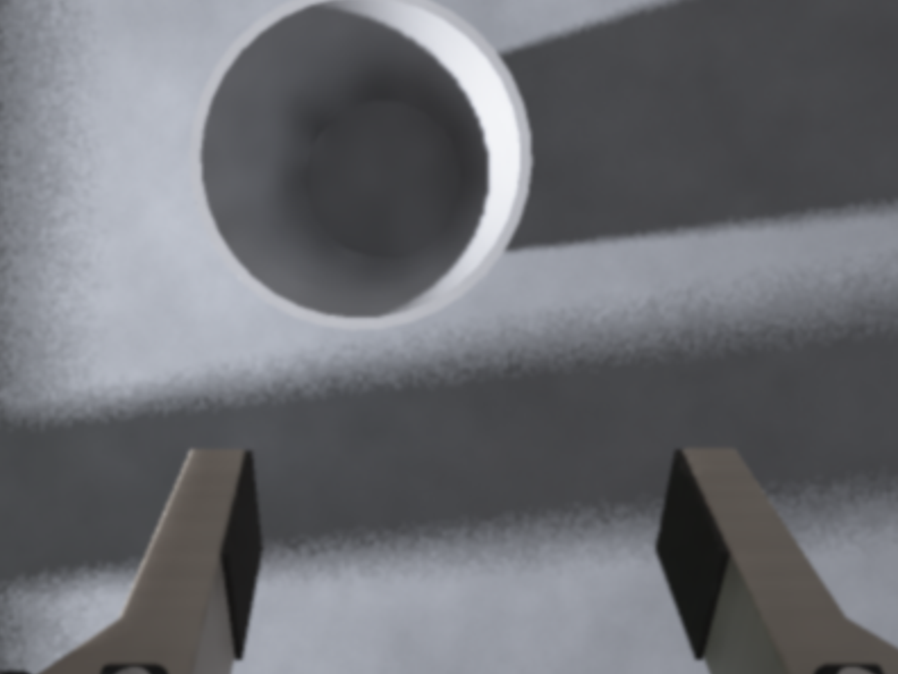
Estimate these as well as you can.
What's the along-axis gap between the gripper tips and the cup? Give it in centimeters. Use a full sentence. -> Ignoring sideways offset, the cup is ahead of the fingertips along the approach axis by 18.1cm.
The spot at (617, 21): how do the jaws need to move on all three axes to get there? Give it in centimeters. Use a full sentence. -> Expressed in the hand's own frame, the displacement to the spot at (617, 21) is 7.0cm to the right, 3.1cm up and 20.1cm forward.
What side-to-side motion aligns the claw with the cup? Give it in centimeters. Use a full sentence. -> The lateral offset of the cup from the gripper fingertips is 2.2cm to the left.
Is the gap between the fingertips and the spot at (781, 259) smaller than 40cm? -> Yes
